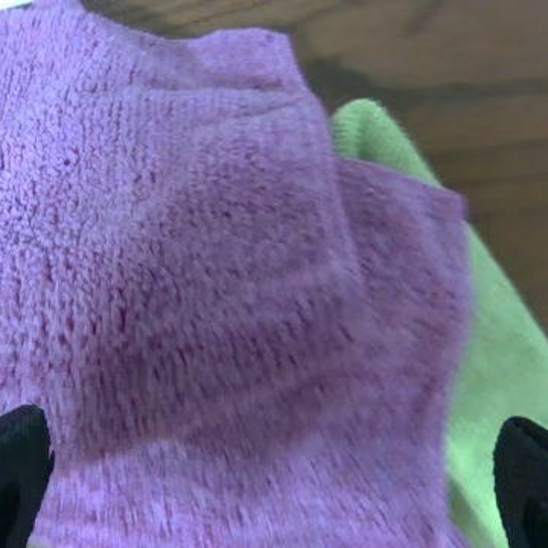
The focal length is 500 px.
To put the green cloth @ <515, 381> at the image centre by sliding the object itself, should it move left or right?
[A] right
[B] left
[B] left
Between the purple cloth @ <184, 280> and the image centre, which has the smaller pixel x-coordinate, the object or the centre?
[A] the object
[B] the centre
[A] the object
